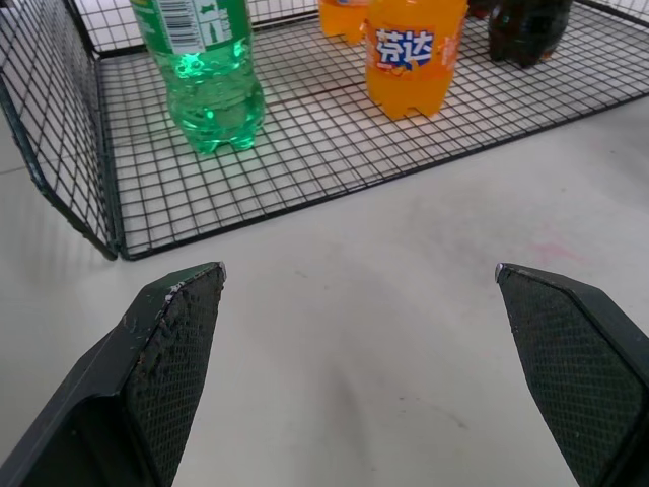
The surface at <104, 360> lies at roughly 6.1 centimeters from the camera.
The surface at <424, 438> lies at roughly 13.8 centimeters from the camera.
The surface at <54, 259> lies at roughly 20.0 centimeters from the camera.
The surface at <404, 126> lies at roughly 27.4 centimeters from the camera.
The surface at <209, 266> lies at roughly 9.7 centimeters from the camera.
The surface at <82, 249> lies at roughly 20.4 centimeters from the camera.
